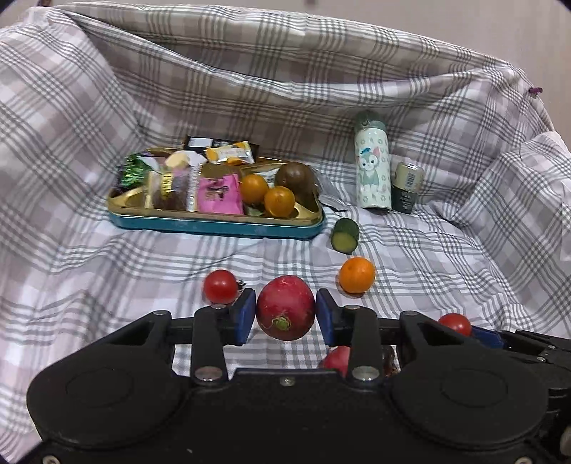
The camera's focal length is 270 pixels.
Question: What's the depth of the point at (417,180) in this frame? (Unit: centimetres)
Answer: 45.5cm.

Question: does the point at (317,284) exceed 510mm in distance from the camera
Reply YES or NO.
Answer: NO.

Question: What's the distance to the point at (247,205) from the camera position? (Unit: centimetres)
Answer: 34.2cm.

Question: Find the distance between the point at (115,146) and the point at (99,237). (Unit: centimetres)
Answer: 17.7cm.

